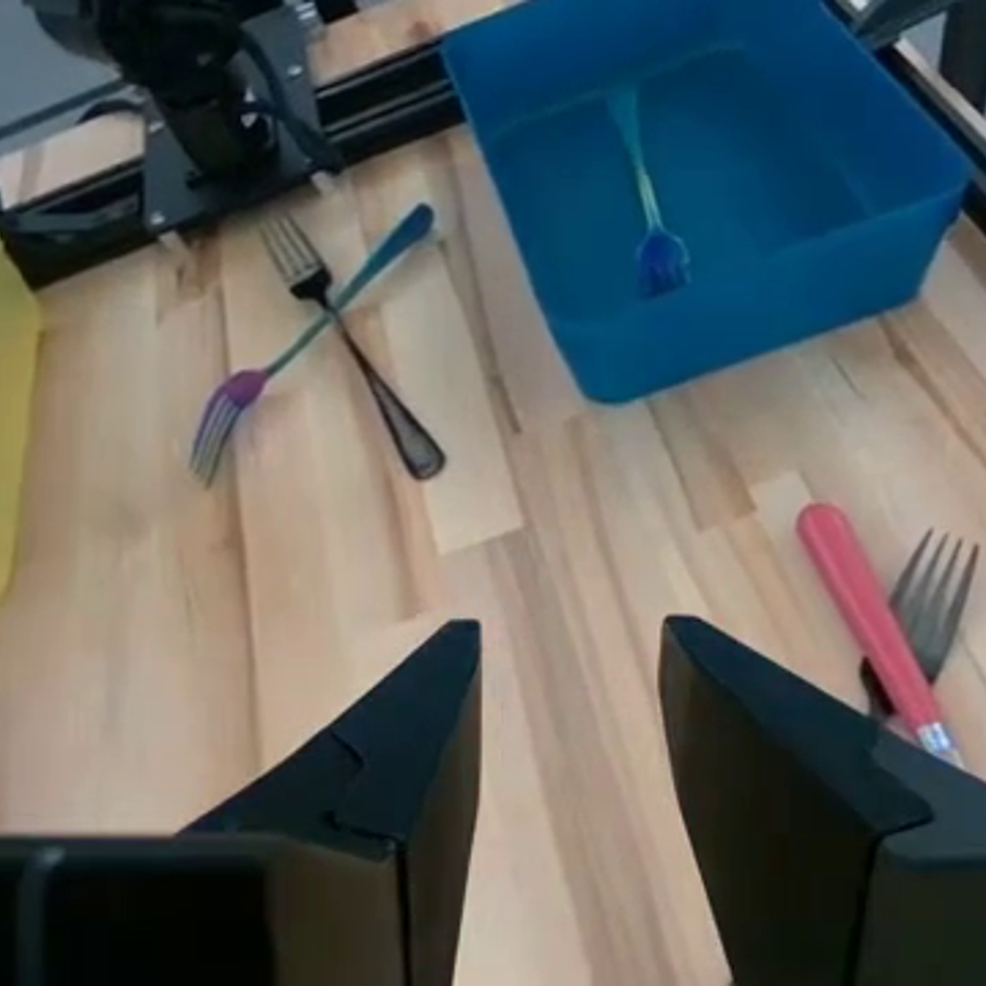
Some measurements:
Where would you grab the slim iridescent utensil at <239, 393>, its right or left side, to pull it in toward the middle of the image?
right
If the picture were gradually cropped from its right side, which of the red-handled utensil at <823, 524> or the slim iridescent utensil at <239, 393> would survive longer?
the slim iridescent utensil
